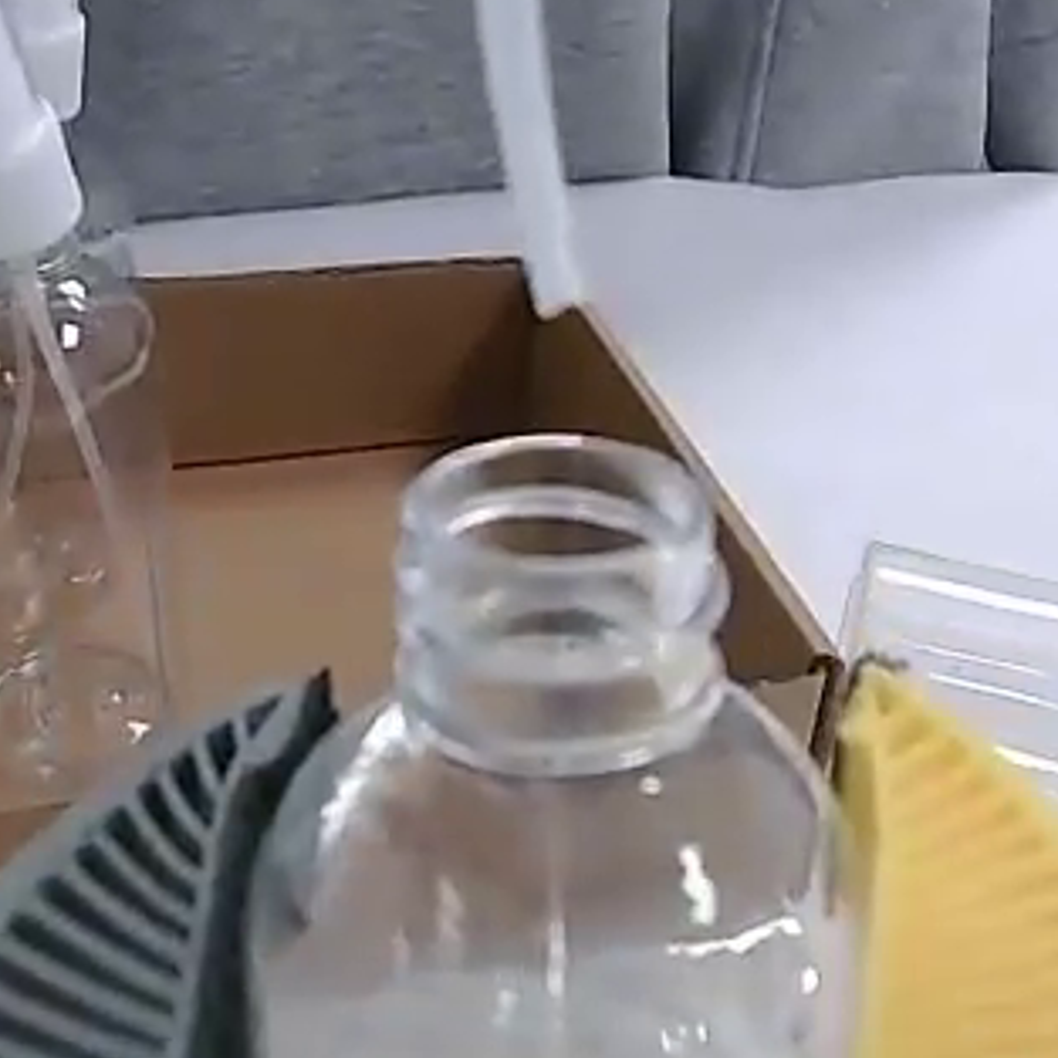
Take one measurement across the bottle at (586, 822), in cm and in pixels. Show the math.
Physical span ≈ 4.9 cm
Endpoints: (278, 814), (842, 830)
Apparent span = √((842 − 278)² + (830 − 814)²) = 564 px
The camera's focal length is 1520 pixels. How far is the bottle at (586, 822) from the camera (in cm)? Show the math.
Depth = focal length × physical span / apparent span = 1520 × 4.9 / 564 = 13.2 cm
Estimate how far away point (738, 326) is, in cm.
42.5
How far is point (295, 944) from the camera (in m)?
0.12
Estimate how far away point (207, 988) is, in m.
0.11
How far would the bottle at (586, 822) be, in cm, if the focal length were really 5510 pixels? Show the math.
Depth = focal length × physical span / apparent span = 5510 × 4.9 / 564 = 47.9 cm
